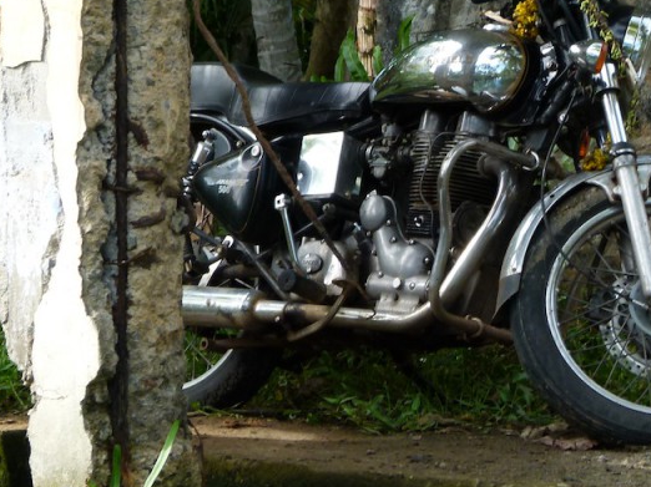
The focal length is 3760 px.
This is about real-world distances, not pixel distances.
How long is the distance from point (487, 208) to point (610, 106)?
73 cm

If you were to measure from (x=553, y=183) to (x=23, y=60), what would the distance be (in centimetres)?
286

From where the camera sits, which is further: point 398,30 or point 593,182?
point 398,30

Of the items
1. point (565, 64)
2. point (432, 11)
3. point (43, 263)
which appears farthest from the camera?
point (432, 11)

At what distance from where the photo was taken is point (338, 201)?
38.0ft

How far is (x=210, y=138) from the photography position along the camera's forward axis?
489 inches

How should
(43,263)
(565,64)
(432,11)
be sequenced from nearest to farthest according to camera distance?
(43,263) < (565,64) < (432,11)

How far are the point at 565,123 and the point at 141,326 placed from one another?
2204 millimetres

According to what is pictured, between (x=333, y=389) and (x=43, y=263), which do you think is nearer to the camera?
(x=43, y=263)

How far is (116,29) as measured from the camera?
30.1 ft

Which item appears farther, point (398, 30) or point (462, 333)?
point (398, 30)

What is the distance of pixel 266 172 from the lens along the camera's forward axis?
1175 centimetres

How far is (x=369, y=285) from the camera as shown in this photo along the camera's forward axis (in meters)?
11.3

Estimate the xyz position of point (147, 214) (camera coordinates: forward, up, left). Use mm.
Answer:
(9247, 71, 437)

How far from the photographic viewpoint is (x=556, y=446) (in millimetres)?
10730

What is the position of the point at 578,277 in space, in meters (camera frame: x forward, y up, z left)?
(11.09, -0.10, -0.75)

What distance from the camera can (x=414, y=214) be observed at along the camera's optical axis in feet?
37.2

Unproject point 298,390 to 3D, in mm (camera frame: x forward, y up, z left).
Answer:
(12847, -502, 91)

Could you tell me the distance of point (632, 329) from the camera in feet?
35.1

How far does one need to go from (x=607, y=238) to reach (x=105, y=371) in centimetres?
242

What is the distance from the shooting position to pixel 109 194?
9193 mm

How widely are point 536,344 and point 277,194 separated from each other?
145 centimetres

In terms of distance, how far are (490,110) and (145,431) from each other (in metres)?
2.12
